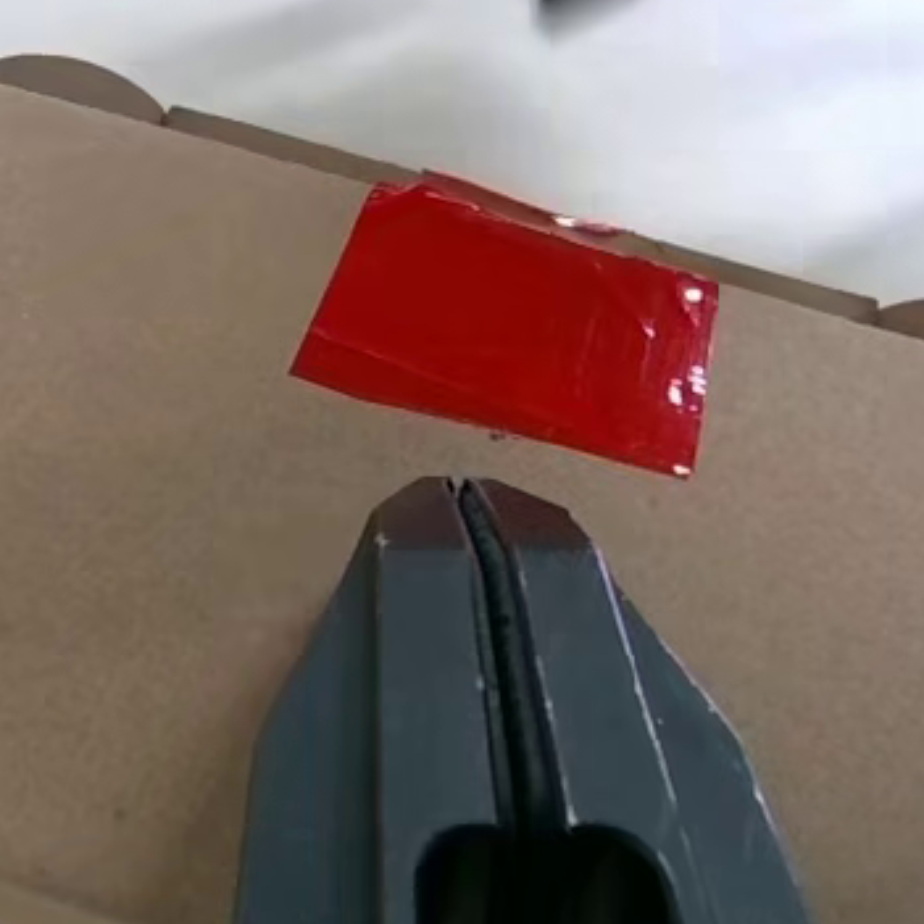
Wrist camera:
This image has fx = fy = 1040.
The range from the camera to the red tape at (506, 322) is 12.1 centimetres.
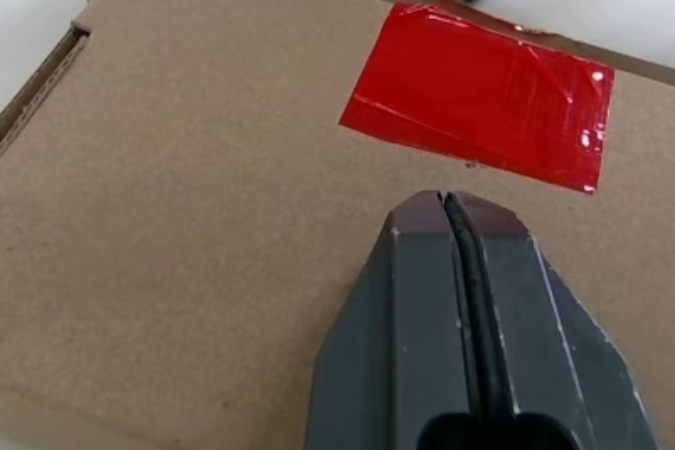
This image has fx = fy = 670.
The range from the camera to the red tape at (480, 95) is 12.0 centimetres.
